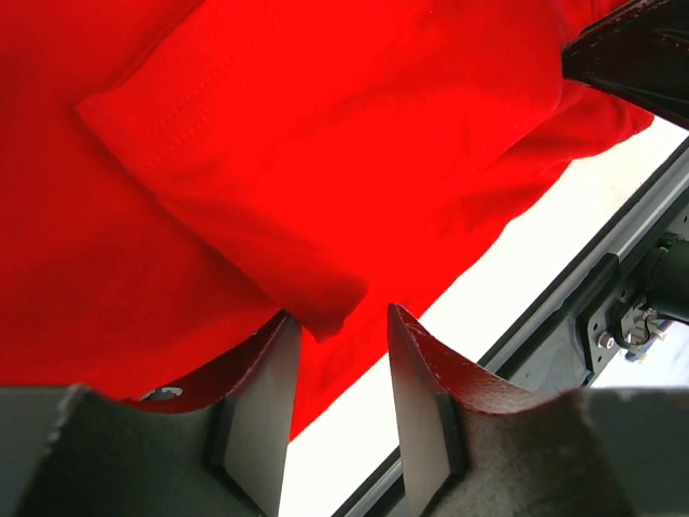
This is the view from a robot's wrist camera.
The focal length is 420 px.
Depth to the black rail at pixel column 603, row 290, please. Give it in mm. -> 320 mm, roughly.
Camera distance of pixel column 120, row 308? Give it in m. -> Roughly 0.129 m.
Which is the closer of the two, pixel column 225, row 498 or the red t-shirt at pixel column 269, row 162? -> It looks like pixel column 225, row 498 is nearer.
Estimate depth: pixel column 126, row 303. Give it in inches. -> Looks like 5.1 in.
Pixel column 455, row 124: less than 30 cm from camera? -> Yes
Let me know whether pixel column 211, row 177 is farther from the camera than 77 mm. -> Yes
